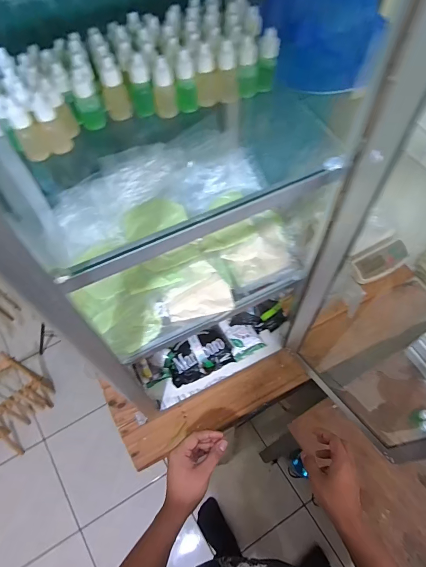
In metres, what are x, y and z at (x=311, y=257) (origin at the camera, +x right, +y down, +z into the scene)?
(0.139, -0.033, 0.487)

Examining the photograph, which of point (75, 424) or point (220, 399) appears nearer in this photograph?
point (220, 399)

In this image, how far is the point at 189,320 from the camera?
20.23 inches

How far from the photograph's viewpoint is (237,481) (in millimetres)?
1774

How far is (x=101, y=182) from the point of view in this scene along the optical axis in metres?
0.515

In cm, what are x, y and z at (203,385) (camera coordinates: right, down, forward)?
(-2.0, 20.9, 67.3)

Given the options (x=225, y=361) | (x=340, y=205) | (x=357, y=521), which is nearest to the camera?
(x=340, y=205)

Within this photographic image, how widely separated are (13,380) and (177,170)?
4.856 ft

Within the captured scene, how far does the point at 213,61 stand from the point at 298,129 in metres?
0.183

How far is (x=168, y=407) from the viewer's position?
0.653 metres

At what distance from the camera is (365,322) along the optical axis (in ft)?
2.578

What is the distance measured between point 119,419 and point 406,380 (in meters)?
0.669

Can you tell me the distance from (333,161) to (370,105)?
0.068m

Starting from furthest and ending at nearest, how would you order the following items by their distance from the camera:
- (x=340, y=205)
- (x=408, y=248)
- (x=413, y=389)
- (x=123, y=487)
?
(x=123, y=487), (x=408, y=248), (x=413, y=389), (x=340, y=205)

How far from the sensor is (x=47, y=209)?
521 mm

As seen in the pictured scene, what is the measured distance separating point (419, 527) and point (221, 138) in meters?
0.836

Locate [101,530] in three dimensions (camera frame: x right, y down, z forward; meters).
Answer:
(-0.437, 0.971, 1.232)

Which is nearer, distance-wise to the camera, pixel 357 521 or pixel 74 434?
pixel 357 521

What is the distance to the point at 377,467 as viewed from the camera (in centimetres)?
69.0

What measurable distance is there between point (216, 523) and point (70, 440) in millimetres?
703

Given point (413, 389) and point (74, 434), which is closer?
point (413, 389)

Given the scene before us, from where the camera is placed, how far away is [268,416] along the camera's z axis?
4.669 feet

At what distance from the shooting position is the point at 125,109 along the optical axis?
16.57 inches
